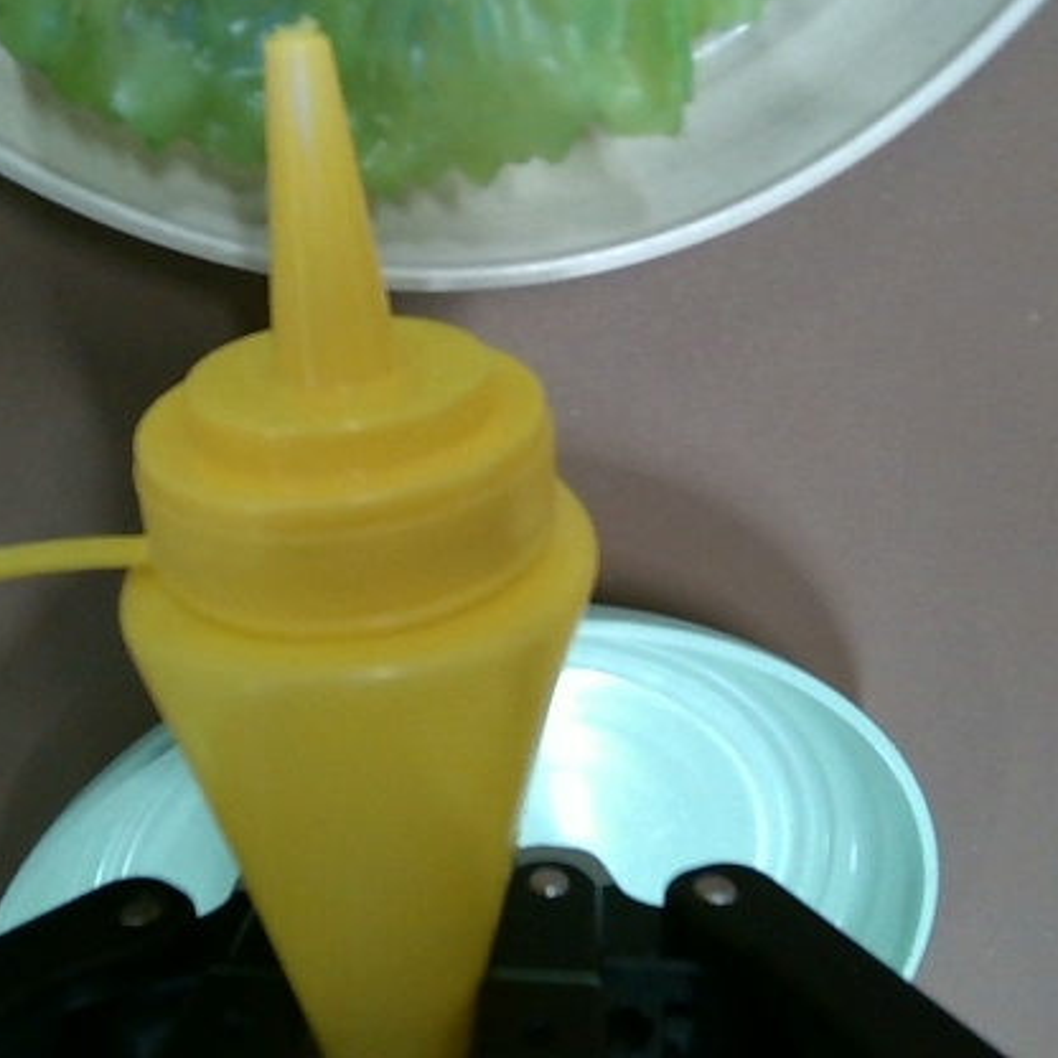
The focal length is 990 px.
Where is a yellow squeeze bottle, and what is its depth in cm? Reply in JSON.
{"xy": [362, 588], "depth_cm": 9.2}
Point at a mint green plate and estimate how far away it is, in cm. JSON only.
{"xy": [695, 751], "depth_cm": 20.2}
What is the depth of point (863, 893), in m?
0.22
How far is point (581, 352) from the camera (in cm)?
17.0
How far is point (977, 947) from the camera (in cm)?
27.3
